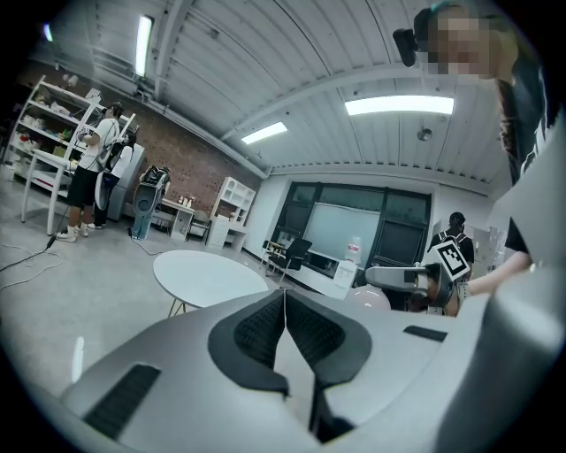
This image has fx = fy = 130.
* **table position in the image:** <204, 274>
